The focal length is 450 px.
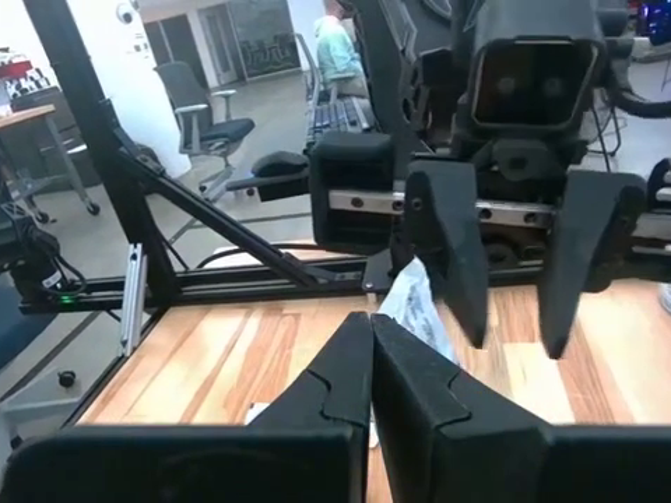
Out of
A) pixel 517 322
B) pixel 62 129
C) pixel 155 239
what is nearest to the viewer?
pixel 517 322

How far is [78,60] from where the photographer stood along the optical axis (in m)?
0.512

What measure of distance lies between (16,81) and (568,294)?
456.1 cm

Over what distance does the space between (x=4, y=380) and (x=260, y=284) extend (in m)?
1.864

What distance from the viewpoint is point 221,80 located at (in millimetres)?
4298

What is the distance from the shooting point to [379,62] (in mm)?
486

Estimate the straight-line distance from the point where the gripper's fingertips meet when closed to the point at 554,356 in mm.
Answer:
77

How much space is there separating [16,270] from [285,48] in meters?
4.122

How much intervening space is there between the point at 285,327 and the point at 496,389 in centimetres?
26.1

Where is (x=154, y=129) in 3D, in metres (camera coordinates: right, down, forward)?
(-1.431, -0.965, 3.541)

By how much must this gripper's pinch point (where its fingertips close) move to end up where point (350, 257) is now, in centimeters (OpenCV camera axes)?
(1.2, -1.0, 53.0)

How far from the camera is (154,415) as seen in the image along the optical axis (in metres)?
0.474

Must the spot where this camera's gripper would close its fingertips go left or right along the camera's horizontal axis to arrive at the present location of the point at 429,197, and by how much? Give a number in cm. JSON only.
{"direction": "right", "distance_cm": 3.1}

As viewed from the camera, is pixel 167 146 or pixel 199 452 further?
pixel 167 146

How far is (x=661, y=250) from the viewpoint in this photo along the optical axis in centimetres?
21.1

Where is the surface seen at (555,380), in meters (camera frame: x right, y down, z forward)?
(0.200, 0.117, 0.413)

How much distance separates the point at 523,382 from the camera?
1.374 feet

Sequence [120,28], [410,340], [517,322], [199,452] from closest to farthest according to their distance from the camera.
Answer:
[199,452] < [410,340] < [517,322] < [120,28]

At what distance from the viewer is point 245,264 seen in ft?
2.299

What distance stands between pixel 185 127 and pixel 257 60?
1292mm

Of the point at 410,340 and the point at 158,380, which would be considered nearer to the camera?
the point at 410,340

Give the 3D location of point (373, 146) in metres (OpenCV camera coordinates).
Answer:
(0.018, -0.049, 0.210)

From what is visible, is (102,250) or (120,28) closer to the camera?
(102,250)

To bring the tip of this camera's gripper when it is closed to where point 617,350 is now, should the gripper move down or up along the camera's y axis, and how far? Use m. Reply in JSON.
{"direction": "down", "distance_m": 0.074}

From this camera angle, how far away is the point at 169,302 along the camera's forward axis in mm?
667

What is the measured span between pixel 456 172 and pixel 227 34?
15.195 feet

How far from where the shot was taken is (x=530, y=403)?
0.397 meters
